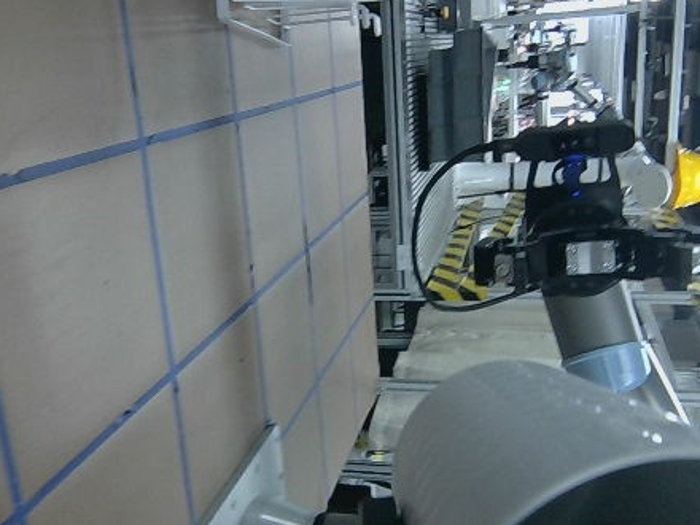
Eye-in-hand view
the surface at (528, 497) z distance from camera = 11.0 cm
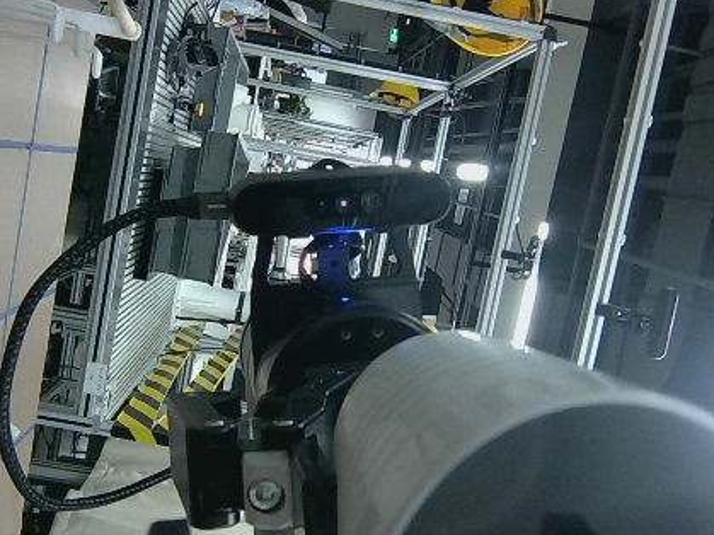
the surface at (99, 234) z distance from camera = 29.4 cm
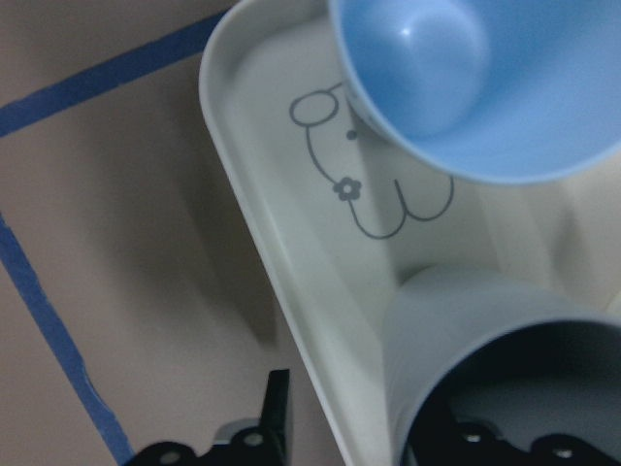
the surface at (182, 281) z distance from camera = 18.3 cm
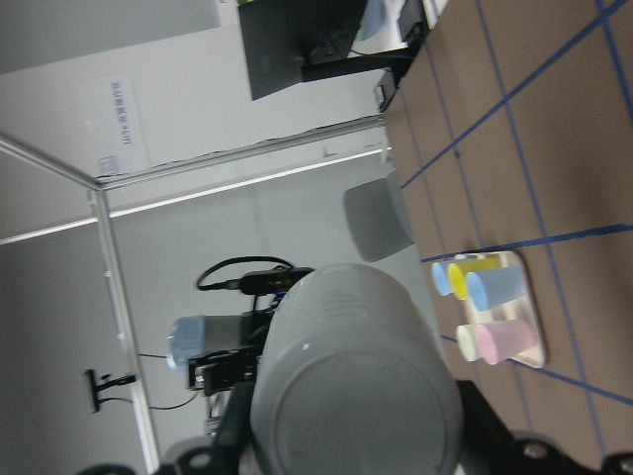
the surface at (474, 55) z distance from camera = 81.8 cm
